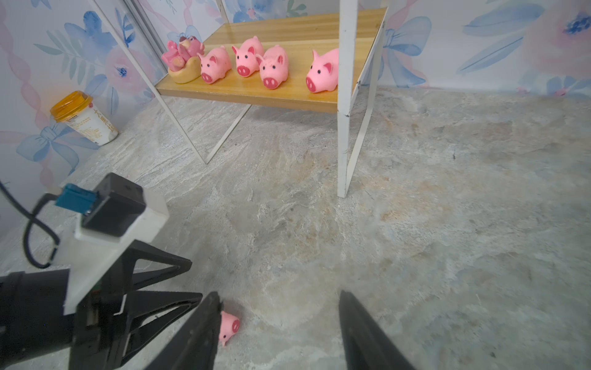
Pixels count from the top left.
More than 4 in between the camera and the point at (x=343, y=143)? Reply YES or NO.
YES
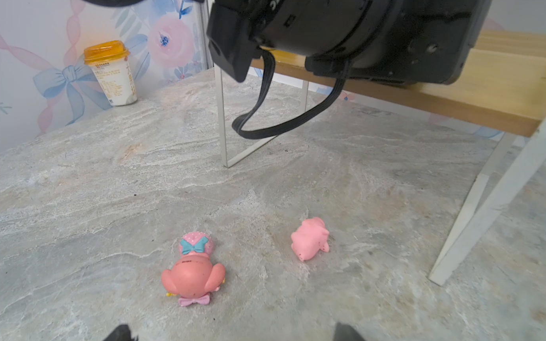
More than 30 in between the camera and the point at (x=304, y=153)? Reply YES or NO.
NO
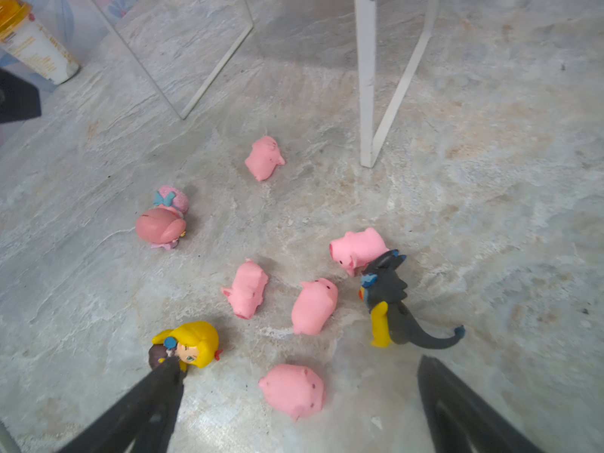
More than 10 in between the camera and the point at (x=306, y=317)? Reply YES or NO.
NO
